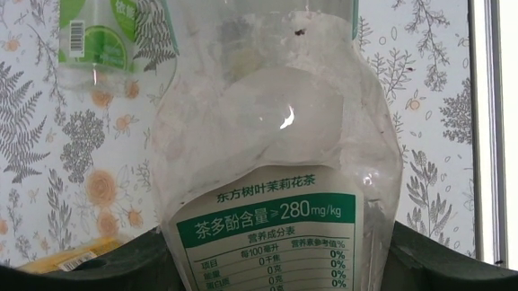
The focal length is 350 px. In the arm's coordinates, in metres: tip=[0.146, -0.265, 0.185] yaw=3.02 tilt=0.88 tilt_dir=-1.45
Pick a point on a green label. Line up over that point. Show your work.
Green label: pixel (316, 207)
Where the gripper would land: (344, 171)
Offset right in the image ~ 0.027 m (measured in the arm's xy plane; from this camera angle, the point appears left of the landing spot)
Offset up in the image ~ 0.008 m (measured in the arm's xy plane; from this camera angle, the point appears below the landing spot)
Image right, in the arm's axes = (cos(yaw), sin(yaw)) = (cos(3.02), sin(3.02)) = (-0.993, 0.121)
Image up, in the arm's axes = (-sin(yaw), cos(yaw)) = (-0.121, -0.993)
Move = offset right * image right + offset up * image up = 0.027 * (-0.993, 0.121) + 0.008 * (-0.121, -0.993) = (-0.028, -0.005) m
Target = tip + move = (0.146, -0.265) + (-0.028, -0.005) = (0.118, -0.270) m
Length of the move = sqrt((-0.028)**2 + (-0.005)**2) = 0.028 m
Already lined up (within 0.02 m)? 0.028 >= 0.02, so no
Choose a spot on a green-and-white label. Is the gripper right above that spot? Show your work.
Green-and-white label: pixel (272, 240)
Where the gripper would land: (344, 171)
Offset right in the image ~ 0.017 m (measured in the arm's xy plane; from this camera angle, the point appears left of the landing spot)
Offset up in the image ~ 0.001 m
Image right, in the arm's axes = (cos(yaw), sin(yaw)) = (cos(3.02), sin(3.02)) = (-0.993, 0.121)
Image up, in the arm's axes = (-sin(yaw), cos(yaw)) = (-0.121, -0.993)
Move = offset right * image right + offset up * image up = 0.017 * (-0.993, 0.121) + 0.001 * (-0.121, -0.993) = (-0.017, 0.001) m
Target = tip + move = (0.146, -0.265) + (-0.017, 0.001) = (0.129, -0.264) m
Length of the move = sqrt((-0.017)**2 + 0.001**2) = 0.017 m
Lined up (within 0.02 m)? 0.017 < 0.02, so yes
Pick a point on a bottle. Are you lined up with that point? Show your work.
Bottle: pixel (99, 10)
Where the gripper would land: (344, 171)
Offset right in the image ~ -0.219 m
Offset up in the image ~ 0.151 m
Image right, in the arm's axes = (cos(yaw), sin(yaw)) = (cos(3.02), sin(3.02)) = (-0.993, 0.121)
Image up, in the arm's axes = (-sin(yaw), cos(yaw)) = (-0.121, -0.993)
Move = offset right * image right + offset up * image up = -0.219 * (-0.993, 0.121) + 0.151 * (-0.121, -0.993) = (0.199, -0.176) m
Target = tip + move = (0.146, -0.265) + (0.199, -0.176) = (0.345, -0.441) m
Length of the move = sqrt(0.199**2 + (-0.176)**2) = 0.266 m
Lined up (within 0.02 m)? 0.266 >= 0.02, so no
